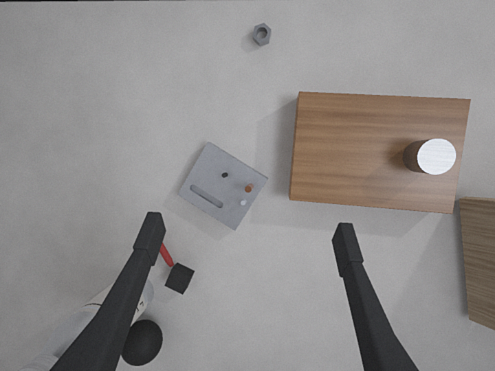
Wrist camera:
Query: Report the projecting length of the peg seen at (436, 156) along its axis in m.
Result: approx. 0.025 meters
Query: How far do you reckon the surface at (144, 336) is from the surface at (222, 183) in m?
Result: approx. 0.173 meters
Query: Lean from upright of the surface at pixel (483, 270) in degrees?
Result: approx. 30 degrees
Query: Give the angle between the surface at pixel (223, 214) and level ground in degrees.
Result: approx. 0 degrees
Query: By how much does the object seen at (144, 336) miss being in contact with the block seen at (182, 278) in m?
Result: approx. 0.044 meters
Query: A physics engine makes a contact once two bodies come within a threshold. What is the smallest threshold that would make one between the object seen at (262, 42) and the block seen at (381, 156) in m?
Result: approx. 0.058 meters
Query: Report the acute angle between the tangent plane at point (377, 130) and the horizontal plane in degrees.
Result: approx. 0 degrees
